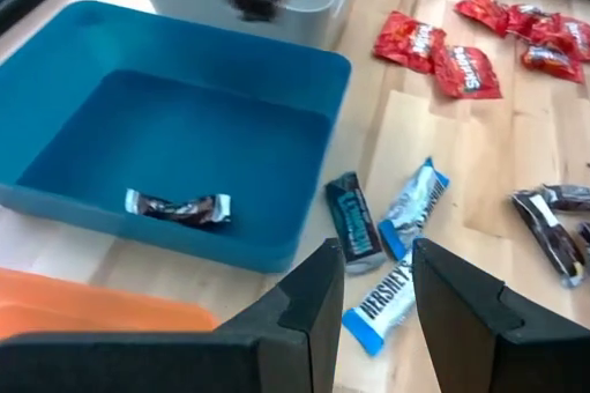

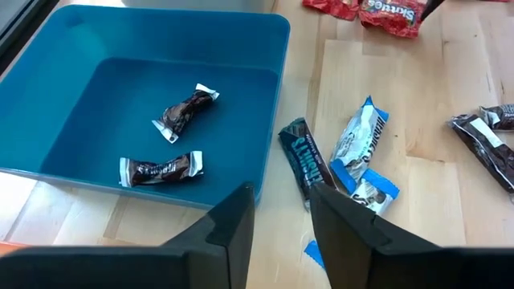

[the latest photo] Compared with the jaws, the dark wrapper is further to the left in the image.
